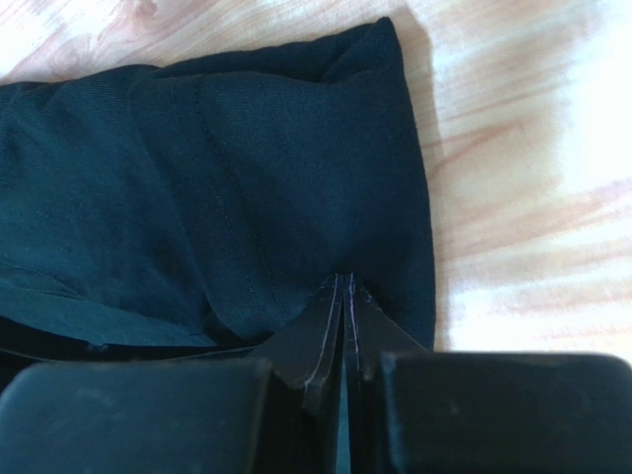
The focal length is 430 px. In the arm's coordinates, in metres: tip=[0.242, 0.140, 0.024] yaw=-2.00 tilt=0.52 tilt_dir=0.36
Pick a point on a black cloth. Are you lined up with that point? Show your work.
Black cloth: at (157, 196)
Where the gripper would land: (348, 275)
Gap right in the picture ≈ -0.079 m
Gap up in the picture ≈ 0.020 m
Picture right, in the arm's axes = (cos(yaw), sin(yaw)) = (cos(-2.00), sin(-2.00)) = (-0.416, -0.909)
Picture up, in the arm's axes = (-sin(yaw), cos(yaw)) = (0.909, -0.416)
Move = gap right × picture right + gap up × picture up = -0.079 × (-0.416, -0.909) + 0.020 × (0.909, -0.416) = (0.051, 0.063) m
Target = tip + move = (0.242, 0.140) + (0.051, 0.063) = (0.293, 0.203) m
Distance to move = √(0.051² + 0.063²) = 0.081 m
Lined up (within 0.02 m)? 0.081 ≥ 0.02, so no
